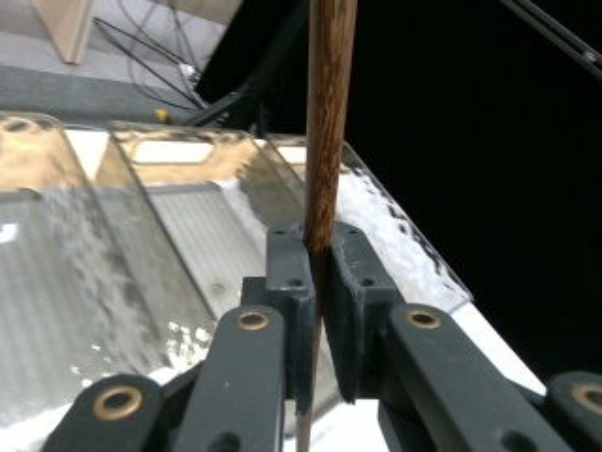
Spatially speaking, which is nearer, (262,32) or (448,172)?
(448,172)

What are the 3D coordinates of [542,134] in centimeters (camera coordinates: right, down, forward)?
(63.2, -23.9, 110.2)

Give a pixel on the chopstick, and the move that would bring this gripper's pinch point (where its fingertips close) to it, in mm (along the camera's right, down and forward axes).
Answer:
[328, 123], offset (2, -27, -34)

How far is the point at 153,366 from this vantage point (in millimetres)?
228

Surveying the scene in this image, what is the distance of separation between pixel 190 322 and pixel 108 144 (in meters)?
0.154

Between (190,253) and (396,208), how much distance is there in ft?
0.891

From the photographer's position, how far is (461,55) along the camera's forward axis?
1189mm

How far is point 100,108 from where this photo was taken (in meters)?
1.427

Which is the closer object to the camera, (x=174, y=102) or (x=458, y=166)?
(x=458, y=166)

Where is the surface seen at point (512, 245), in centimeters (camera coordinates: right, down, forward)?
(59.4, 5.6, 118.0)

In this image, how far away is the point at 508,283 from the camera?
1.206m

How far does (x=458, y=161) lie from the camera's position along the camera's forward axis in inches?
48.59

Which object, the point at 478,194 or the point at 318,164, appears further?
the point at 478,194

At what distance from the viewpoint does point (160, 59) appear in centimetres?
188.6

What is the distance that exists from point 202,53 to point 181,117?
1.603 feet

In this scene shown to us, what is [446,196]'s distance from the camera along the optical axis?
1.270 m

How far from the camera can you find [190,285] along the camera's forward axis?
0.259 m

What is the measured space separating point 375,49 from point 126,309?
4.295ft
